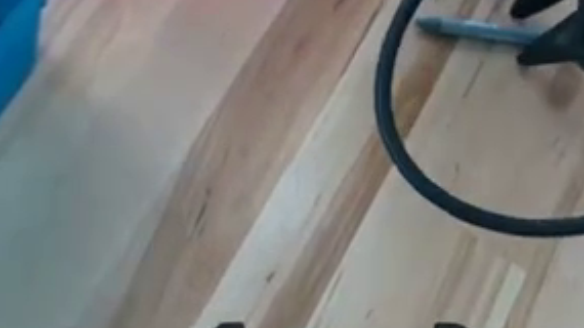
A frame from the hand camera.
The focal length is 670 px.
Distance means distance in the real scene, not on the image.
As the crow flies, the point at (435, 181) to the point at (521, 44) is 10.0 cm.
The picture puts the point at (343, 60) at a depth of 34.7 cm.
distance from the point at (537, 279) to the point at (113, 70) is roughly 23.4 cm
The scene depth at the point at (74, 29) is 31.6 cm.
The estimated depth of the point at (537, 279) from the camera is 33.6 cm.
In this image, the depth of the point at (113, 70) is roughly 31.4 cm.
From where the picture was taken, the point at (435, 181) is about 33.9 cm away.
